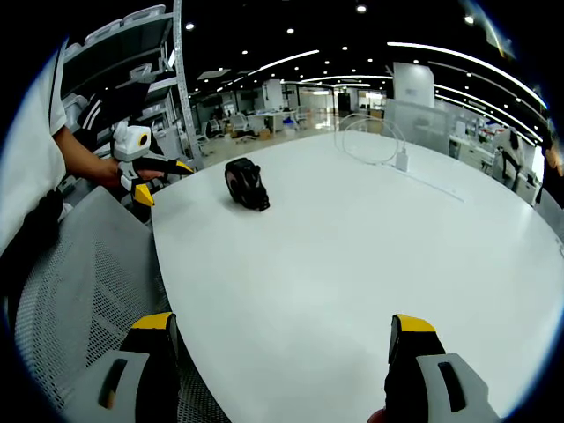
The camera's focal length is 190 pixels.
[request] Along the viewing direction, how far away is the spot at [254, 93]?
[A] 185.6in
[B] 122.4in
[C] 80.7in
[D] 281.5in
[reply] [A] 185.6in
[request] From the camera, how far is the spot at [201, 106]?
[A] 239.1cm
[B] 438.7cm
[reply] [B] 438.7cm
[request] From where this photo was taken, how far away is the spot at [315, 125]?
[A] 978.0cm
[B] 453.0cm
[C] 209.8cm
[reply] [B] 453.0cm
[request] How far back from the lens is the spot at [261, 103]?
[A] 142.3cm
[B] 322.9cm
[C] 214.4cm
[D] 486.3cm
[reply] [D] 486.3cm
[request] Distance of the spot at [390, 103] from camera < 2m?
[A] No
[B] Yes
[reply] [B] Yes
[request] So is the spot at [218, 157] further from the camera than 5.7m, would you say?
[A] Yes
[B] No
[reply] [B] No
